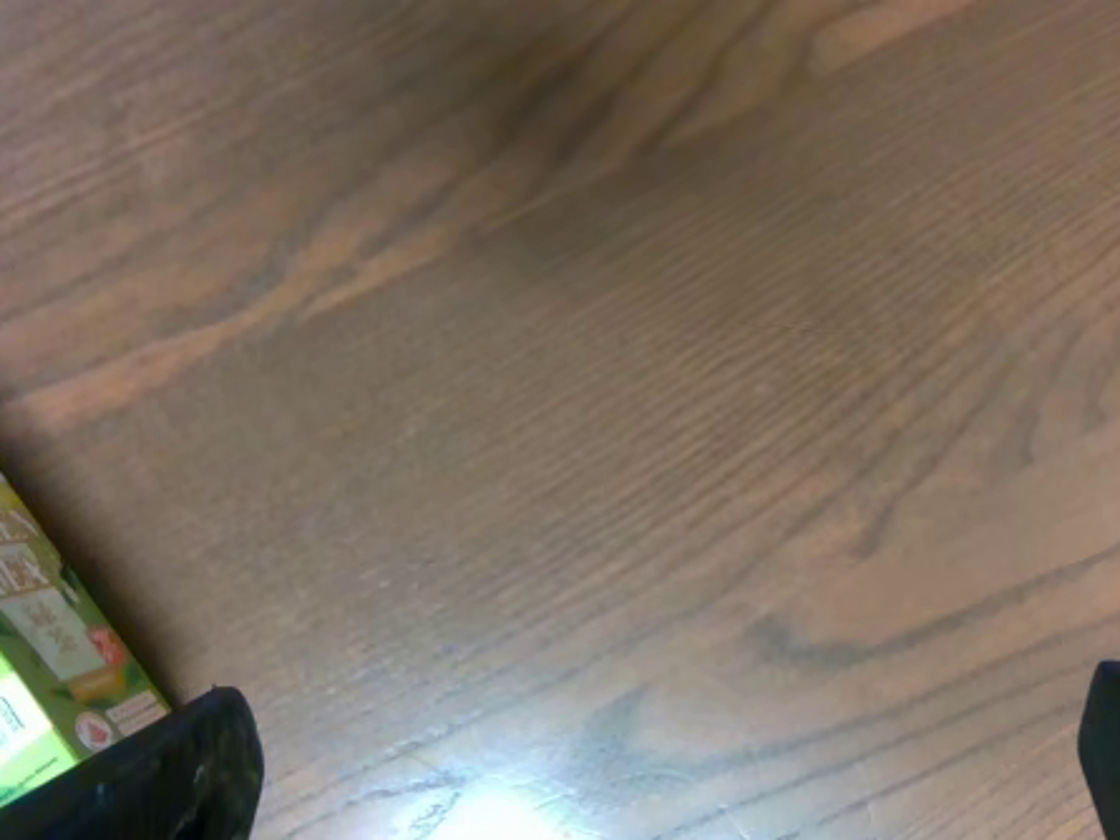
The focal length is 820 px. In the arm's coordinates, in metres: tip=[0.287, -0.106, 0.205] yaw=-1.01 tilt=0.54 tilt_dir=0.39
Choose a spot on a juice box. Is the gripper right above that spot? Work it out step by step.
Juice box: pixel (1, 682)
Going straight down, the gripper lands at: (597, 599)
Gap right in the image ≈ -0.175 m
Gap up in the image ≈ -0.019 m
Image right, in the arm's axes = (cos(yaw), sin(yaw)) = (cos(-1.01), sin(-1.01)) = (0.532, -0.847)
Image up, in the arm's axes = (-sin(yaw), cos(yaw)) = (0.847, 0.532)
Move = gap right · image right + gap up · image up = -0.175 · (0.532, -0.847) + (-0.019) · (0.847, 0.532) = (-0.109, 0.138) m
Target = tip + move = (0.287, -0.106) + (-0.109, 0.138) = (0.178, 0.032) m
Distance to move = √((-0.109)² + 0.138²) = 0.176 m
Lined up (within 0.02 m)? 0.176 ≥ 0.02, so no
